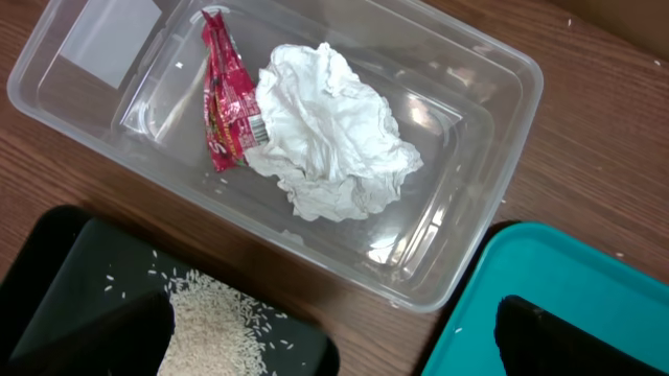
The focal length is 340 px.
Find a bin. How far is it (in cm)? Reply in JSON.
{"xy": [471, 104], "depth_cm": 32.4}
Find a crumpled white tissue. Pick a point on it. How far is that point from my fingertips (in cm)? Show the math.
Where the fingertips would meet: at (332, 309), depth ≈ 9.5 cm
Crumpled white tissue: at (329, 136), depth ≈ 29.0 cm
Ahead = object depth − fingertip depth = 29.0 − 9.5 = 19.5 cm
Right of the fingertips ≈ -0.4 cm
Down from the fingertips ≈ -7.9 cm
Straight-line distance = √(ahead² + right² + down²) = √(19.5² + (-0.4)² + (-7.9)²) = 21.0 cm
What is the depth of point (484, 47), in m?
0.240
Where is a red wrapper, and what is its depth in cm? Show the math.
Position in the image: (226, 94)
Edge pixels: (204, 93), (250, 81)
Span in the image = √((250 − 204)² + (93 − 81)²) = 48 px
Physical span ≈ 4.2 cm
Depth = focal length × physical span ÷ span in the image = 340 × 4.2 ÷ 48 = 29.8 cm
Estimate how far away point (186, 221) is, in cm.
31.7
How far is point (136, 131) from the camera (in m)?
0.320
